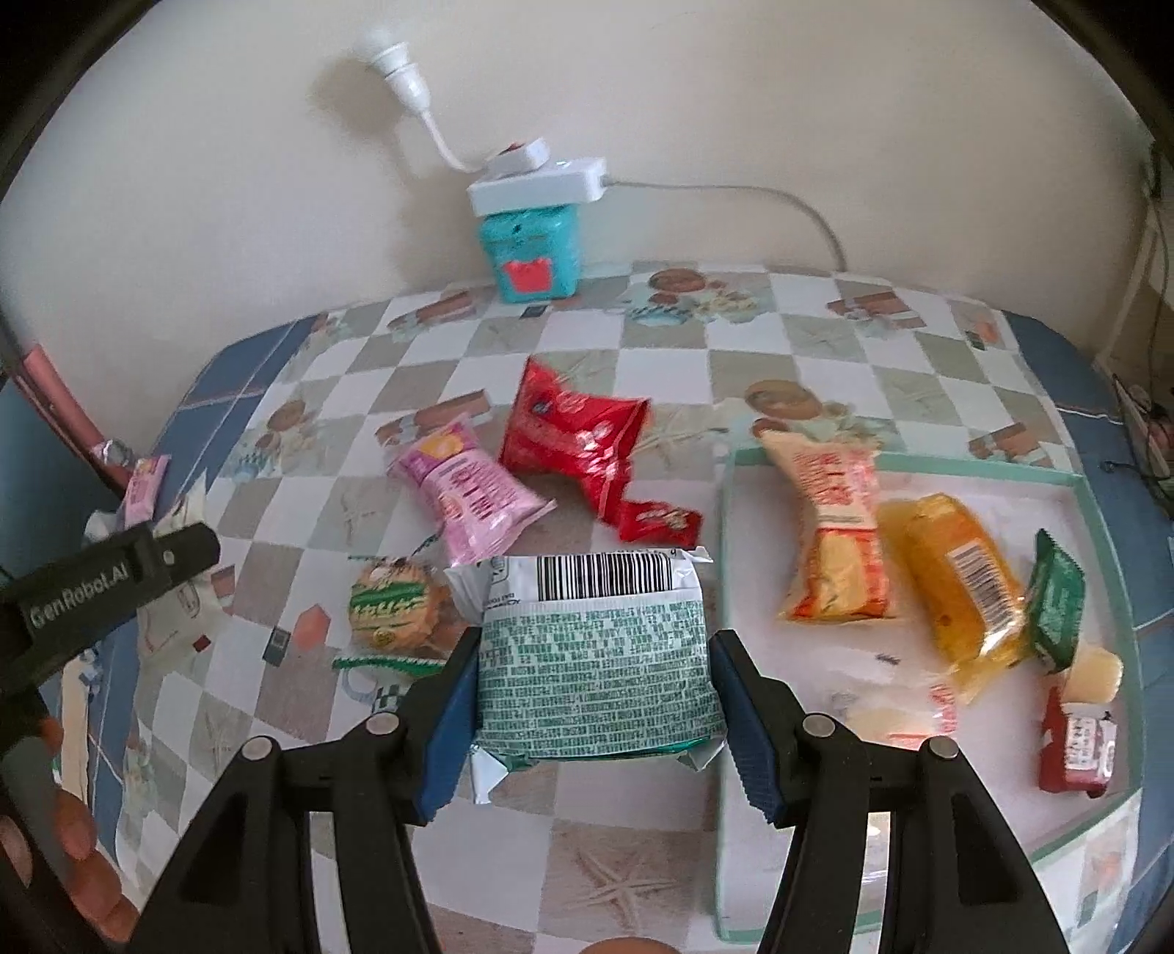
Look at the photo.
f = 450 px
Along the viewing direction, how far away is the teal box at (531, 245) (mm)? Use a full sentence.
Measured from the camera, the teal box at (531, 245) is 330mm away.

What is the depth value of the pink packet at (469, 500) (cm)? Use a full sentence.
From the lens, the pink packet at (469, 500) is about 22.7cm away.

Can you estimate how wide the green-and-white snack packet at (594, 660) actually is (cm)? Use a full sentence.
The physical width of the green-and-white snack packet at (594, 660) comes out to 5.4cm.

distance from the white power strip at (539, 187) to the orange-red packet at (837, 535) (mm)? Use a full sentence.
The distance separating the white power strip at (539, 187) and the orange-red packet at (837, 535) is roughly 337mm.

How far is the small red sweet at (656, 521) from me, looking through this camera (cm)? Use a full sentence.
The small red sweet at (656, 521) appears at a camera distance of 22.7cm.

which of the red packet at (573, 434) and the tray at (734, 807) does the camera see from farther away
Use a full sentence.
Of the red packet at (573, 434) and the tray at (734, 807), the one with the larger depth is the red packet.

